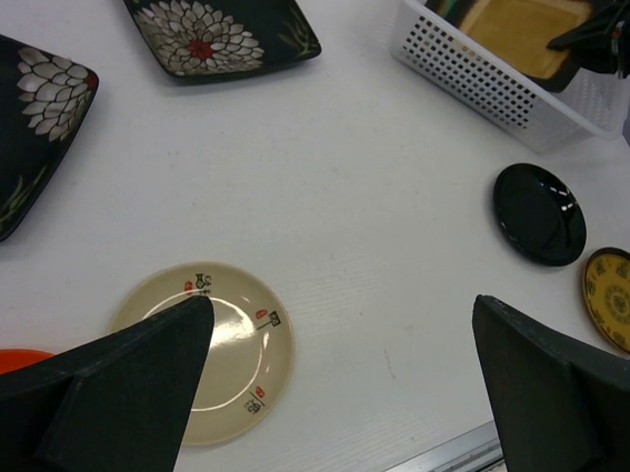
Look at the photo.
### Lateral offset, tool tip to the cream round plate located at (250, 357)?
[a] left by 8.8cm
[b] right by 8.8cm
a

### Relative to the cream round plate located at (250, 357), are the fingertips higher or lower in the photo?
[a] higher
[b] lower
a

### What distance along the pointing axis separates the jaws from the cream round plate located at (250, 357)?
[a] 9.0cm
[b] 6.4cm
a

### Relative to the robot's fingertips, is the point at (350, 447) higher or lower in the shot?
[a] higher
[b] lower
b

